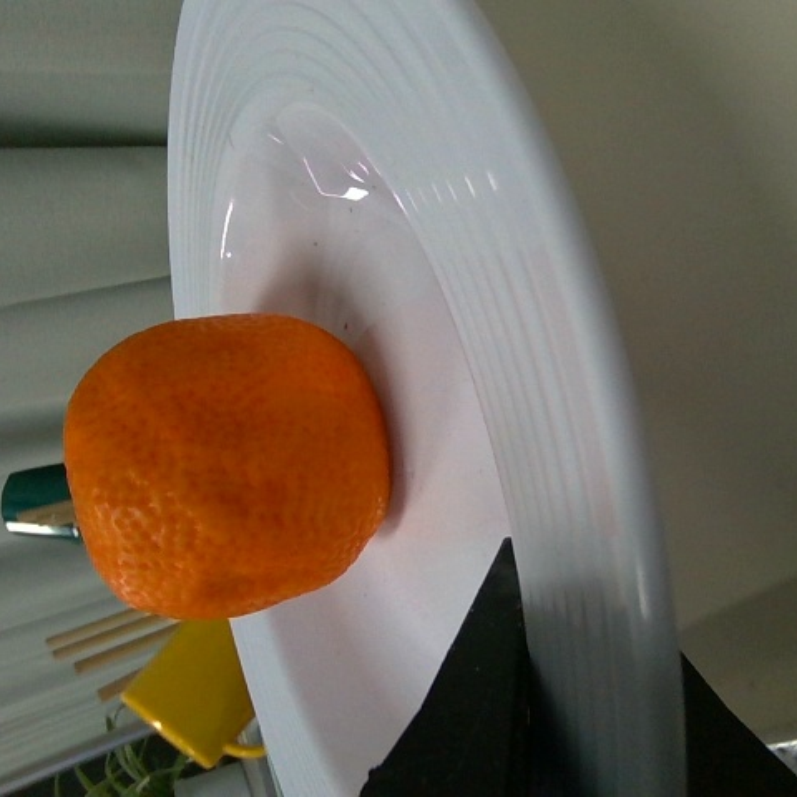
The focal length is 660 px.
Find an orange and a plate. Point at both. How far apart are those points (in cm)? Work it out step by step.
Orange: pixel (228, 444), depth ≈ 12.1 cm
Plate: pixel (367, 190), depth ≈ 13.4 cm
Gap in the image plane ≈ 5.6 cm
Depth gap = 13.4 - 12.1 = 1.3 cm
Distance = sqrt(gap in the image plane^2 + depth gap^2) = sqrt(5.6^2 + 1.3^2) = 5.7 cm
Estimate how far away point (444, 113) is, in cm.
6.6
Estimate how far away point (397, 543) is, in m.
0.168
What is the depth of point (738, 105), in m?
0.077
